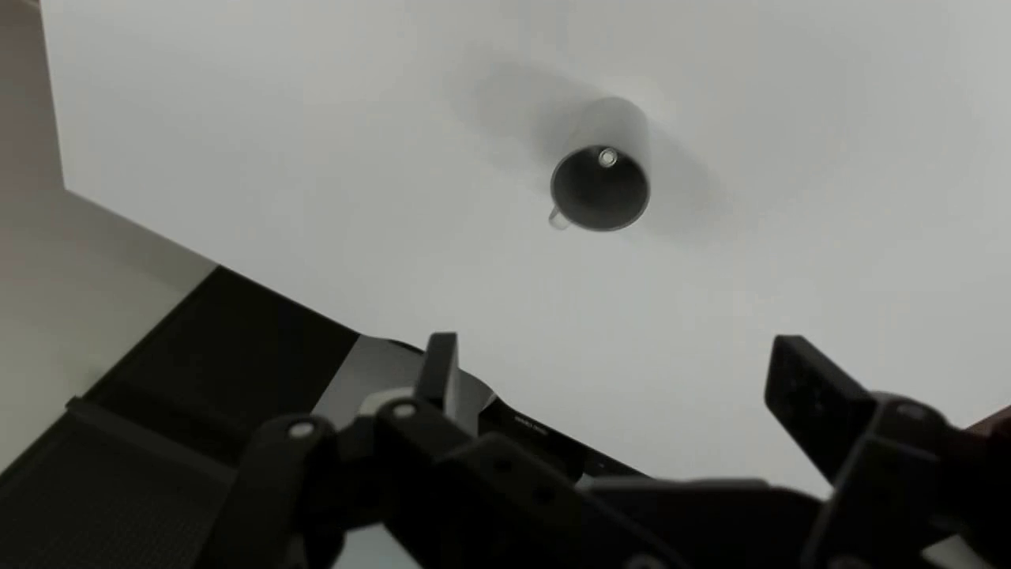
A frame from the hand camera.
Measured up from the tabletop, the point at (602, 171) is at 12.7 centimeters.
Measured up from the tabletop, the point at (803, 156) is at 0.0 centimeters.
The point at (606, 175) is 12.8 centimeters above the tabletop.
